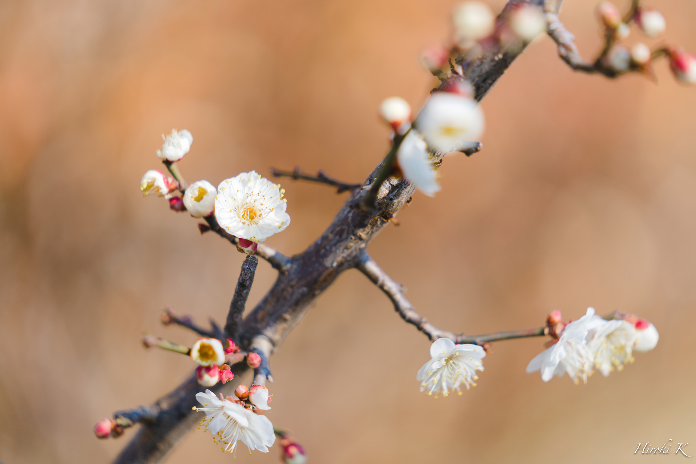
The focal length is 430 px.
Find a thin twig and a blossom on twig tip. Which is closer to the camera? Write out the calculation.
Thin twig: at (315, 179), depth: about 15.5 cm
Blossom on twig tip: at (251, 207), depth: about 12.5 cm
Comparison: 12.5 < 15.5
Answer: blossom on twig tip
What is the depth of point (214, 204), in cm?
11.6
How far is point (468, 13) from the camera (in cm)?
8.6
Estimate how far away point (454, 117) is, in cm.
8.0
